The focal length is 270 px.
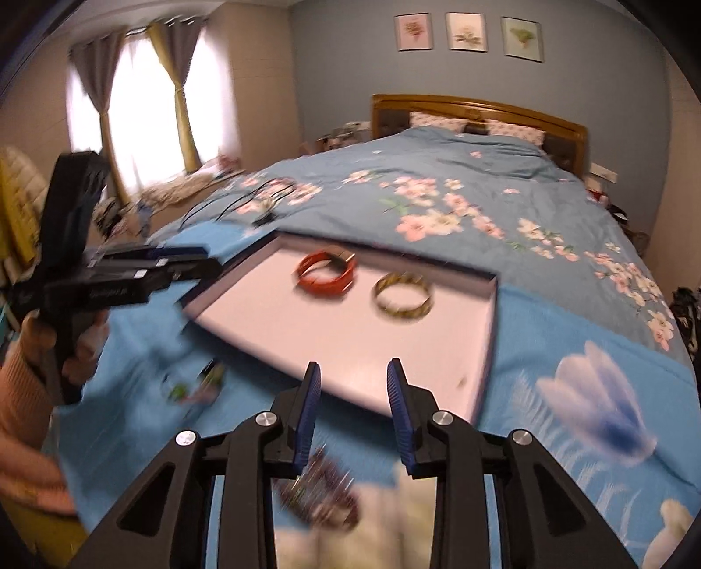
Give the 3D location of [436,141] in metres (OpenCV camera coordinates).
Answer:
(0.567, -1.087, 1.512)

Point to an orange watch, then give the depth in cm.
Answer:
(327, 272), 32.4 cm

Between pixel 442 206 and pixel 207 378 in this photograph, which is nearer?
pixel 207 378

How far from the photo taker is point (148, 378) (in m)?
0.21

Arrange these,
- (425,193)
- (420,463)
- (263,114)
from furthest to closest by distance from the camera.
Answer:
(263,114)
(425,193)
(420,463)

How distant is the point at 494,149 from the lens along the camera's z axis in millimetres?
1347

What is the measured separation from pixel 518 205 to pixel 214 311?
94.3cm

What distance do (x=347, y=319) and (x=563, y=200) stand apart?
3.827 feet

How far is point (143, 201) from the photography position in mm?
1563

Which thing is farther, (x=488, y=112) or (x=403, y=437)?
(x=488, y=112)

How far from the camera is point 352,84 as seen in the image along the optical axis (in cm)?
190.5

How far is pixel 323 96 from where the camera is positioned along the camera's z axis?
2.12m

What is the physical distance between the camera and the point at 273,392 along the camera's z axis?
0.662ft

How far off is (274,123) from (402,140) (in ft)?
4.91

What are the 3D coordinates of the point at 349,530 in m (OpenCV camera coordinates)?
(-0.001, 0.138, 0.119)

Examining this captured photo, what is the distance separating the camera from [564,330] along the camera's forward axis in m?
0.22

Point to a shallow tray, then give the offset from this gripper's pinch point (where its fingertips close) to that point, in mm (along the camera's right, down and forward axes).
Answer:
(263, 315), offset (-94, -23, 143)

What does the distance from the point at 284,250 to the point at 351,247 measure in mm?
107

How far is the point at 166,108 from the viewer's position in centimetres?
149.7

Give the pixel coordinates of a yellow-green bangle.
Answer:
(403, 298)
